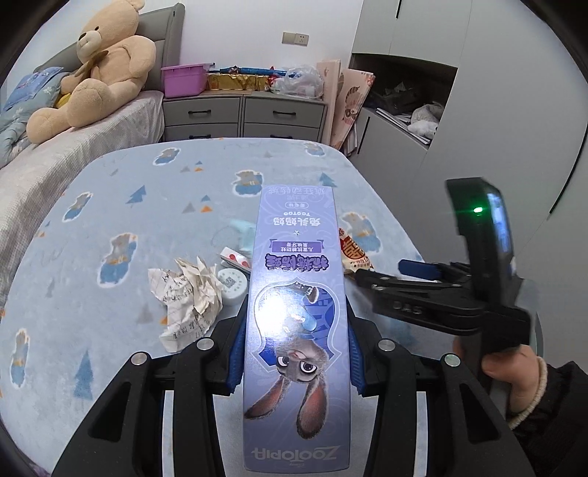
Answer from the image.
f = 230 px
[request] Could you tell me how far apart the spot at pixel (x=303, y=199) and the spot at pixel (x=372, y=275) really are? A rough figure will do.
[reply] Around 4 inches.
[request] Depth of the spot at pixel (x=303, y=199) from the viewer? A rough figure will do.
[reply] Around 5 inches.
[request] How much farther than the spot at pixel (x=292, y=233) is the spot at pixel (x=372, y=275) from the camera? A rough figure will do.
[reply] Around 3 inches.
[request] Distance from camera to the spot at pixel (x=334, y=239): does it exceed 9 inches? (Y/N)
[reply] N.
[request] Do you think the spot at pixel (x=308, y=198) or the spot at pixel (x=335, y=285) is closer to the camera?
[reply] The spot at pixel (x=335, y=285).
[request] please estimate depth for the spot at pixel (x=339, y=296)
A rough figure will do.
[reply] Around 4 inches.
[request] Based on this photo, what's the distance between the spot at pixel (x=339, y=296) and the spot at pixel (x=334, y=239)? A rough figure will do.
[reply] Around 1 inch.
